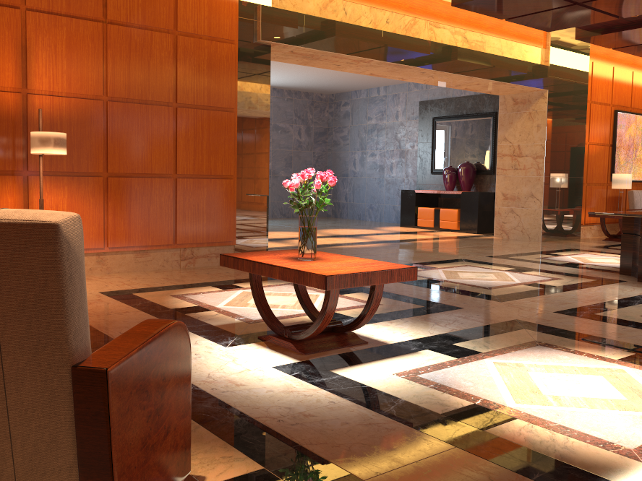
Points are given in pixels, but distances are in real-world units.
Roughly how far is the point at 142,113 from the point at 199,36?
1.16 meters

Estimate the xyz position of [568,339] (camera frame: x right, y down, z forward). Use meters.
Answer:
(1.68, 0.67, 4.42)

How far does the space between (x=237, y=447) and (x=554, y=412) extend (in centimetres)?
149

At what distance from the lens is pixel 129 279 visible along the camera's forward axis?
6512 millimetres

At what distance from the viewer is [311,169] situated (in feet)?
13.5

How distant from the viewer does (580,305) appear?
18.6 ft

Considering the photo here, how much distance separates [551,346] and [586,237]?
9547 millimetres

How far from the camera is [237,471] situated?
2.32 m

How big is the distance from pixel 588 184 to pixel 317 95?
25.9 ft

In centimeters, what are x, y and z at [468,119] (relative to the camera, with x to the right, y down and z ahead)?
(325, -268, 1422)

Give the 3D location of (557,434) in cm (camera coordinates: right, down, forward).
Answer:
(100, 82, 275)

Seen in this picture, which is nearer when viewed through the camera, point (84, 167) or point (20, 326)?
point (20, 326)

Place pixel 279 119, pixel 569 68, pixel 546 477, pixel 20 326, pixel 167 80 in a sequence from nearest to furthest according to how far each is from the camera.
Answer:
pixel 20 326
pixel 546 477
pixel 167 80
pixel 569 68
pixel 279 119

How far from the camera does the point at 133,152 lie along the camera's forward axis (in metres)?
6.89

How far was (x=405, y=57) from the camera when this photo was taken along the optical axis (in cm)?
926

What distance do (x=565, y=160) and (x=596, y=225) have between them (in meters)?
1.91

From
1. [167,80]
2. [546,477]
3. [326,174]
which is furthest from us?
[167,80]

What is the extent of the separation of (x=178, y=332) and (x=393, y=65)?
7922mm

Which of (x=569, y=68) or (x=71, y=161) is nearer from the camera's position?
(x=71, y=161)

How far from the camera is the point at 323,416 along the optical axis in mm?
2881

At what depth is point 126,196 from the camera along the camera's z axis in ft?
22.6

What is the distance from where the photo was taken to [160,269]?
726 cm

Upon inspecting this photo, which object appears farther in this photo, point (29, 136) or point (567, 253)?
point (567, 253)
